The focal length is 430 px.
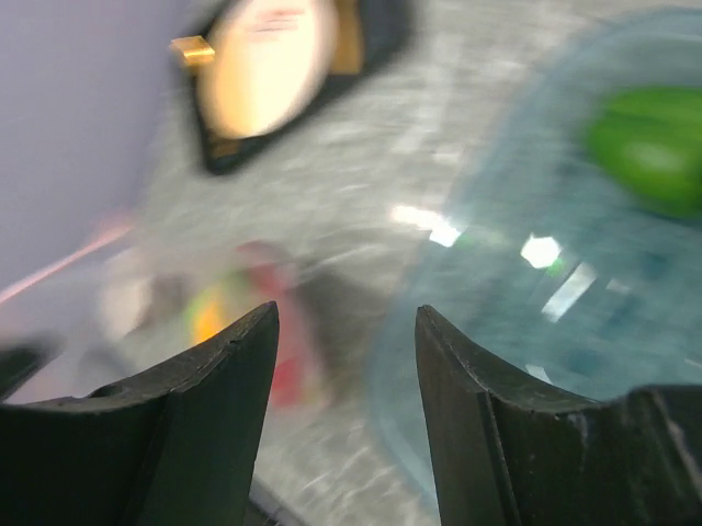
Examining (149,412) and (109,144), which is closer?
(149,412)

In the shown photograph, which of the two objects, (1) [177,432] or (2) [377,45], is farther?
(2) [377,45]

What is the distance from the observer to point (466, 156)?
1.315 feet

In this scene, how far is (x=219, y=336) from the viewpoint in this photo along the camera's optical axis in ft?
0.361

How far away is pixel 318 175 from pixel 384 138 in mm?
91

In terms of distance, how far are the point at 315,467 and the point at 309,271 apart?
0.212m

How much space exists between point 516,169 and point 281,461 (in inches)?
15.66

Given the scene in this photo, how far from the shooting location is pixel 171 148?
0.661 metres

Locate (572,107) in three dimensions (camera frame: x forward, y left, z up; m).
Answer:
(0.354, -0.176, 0.127)

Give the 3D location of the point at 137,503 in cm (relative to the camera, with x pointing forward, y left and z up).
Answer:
(6.3, 3.3, -3.6)

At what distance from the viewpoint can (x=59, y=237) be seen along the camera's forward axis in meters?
0.652

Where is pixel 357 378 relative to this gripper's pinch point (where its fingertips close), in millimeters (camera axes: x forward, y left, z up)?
(293, -3, -102)

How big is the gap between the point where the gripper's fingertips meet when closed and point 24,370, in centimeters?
21.8

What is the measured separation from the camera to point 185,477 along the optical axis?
74 mm

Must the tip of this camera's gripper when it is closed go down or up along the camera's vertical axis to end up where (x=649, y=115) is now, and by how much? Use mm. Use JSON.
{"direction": "up", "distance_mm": 111}

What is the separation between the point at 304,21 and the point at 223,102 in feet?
0.510

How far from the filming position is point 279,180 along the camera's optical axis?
529 mm

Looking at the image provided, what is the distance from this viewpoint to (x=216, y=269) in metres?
0.578

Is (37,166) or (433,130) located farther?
(37,166)

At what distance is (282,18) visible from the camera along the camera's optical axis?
1.764ft

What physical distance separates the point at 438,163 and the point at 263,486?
0.412m

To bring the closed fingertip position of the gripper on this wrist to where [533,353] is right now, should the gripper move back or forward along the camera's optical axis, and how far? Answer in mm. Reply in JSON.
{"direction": "forward", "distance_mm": 203}

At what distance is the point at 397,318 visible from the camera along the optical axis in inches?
16.67

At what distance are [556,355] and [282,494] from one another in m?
0.337

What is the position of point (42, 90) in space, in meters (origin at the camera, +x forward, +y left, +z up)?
(0.584, 0.435, 0.234)

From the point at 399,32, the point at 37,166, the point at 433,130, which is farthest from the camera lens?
the point at 37,166

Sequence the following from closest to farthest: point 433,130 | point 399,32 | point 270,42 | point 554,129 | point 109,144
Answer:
point 554,129 < point 433,130 < point 399,32 < point 270,42 < point 109,144
